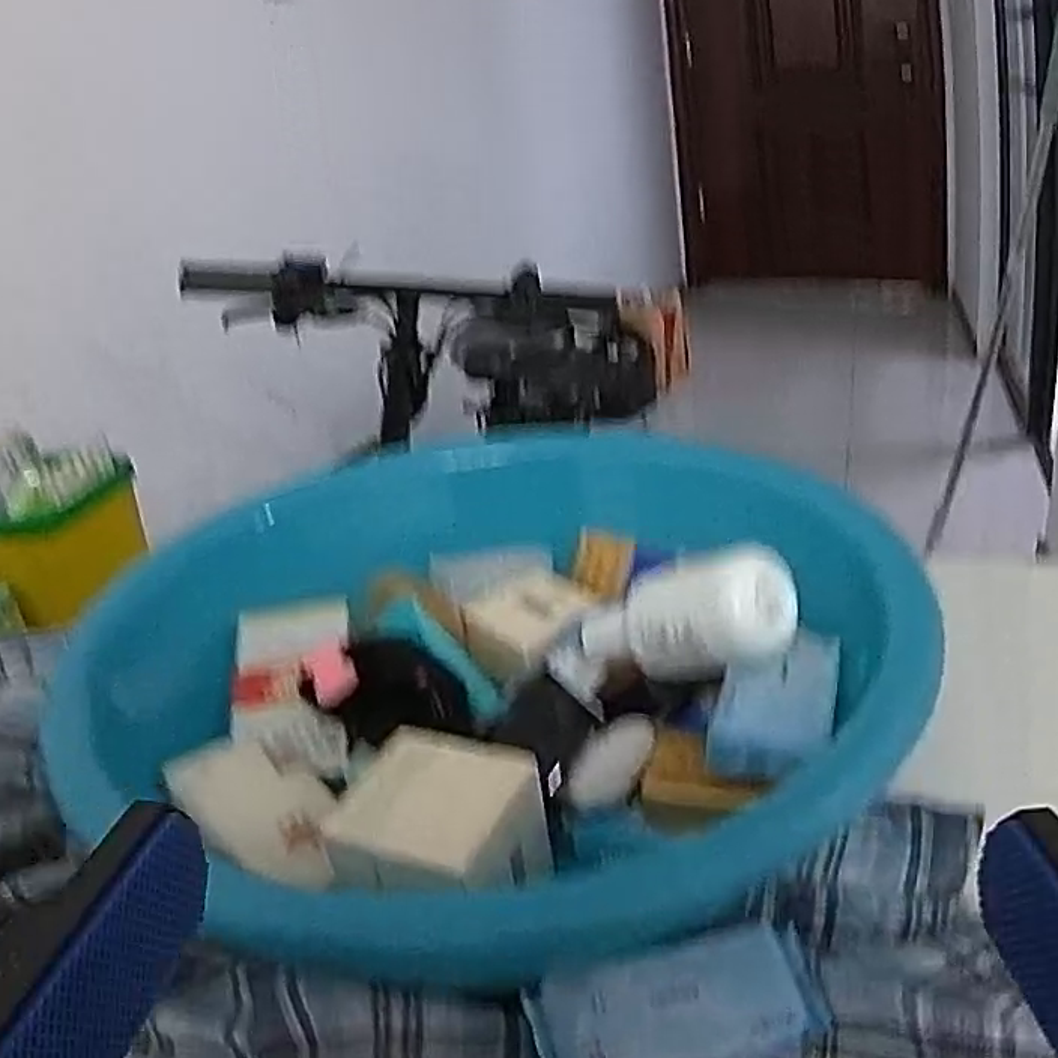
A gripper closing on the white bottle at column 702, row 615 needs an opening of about 0.043 m.
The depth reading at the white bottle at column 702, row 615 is 0.317 m.
